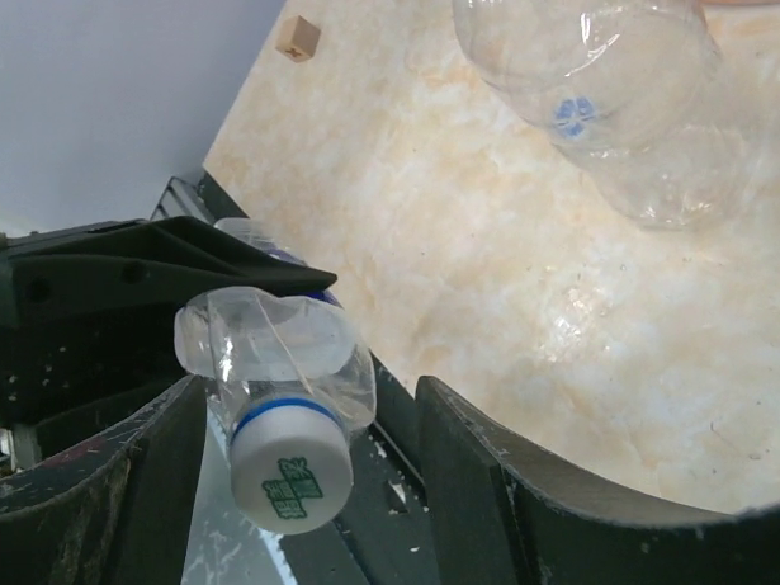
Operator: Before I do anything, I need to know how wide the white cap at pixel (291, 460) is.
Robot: 2.9 centimetres wide.
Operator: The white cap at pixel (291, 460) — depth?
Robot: Estimated at 13.0 centimetres.
